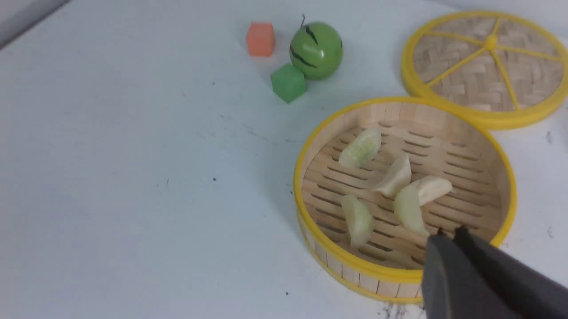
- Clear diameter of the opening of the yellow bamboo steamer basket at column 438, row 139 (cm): 21.0
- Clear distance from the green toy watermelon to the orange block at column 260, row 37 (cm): 6.9
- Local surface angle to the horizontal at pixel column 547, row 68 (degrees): 14
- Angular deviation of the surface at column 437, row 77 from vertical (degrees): 79
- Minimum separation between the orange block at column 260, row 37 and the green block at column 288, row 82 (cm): 7.0
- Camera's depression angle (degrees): 53
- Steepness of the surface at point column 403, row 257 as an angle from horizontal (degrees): 6
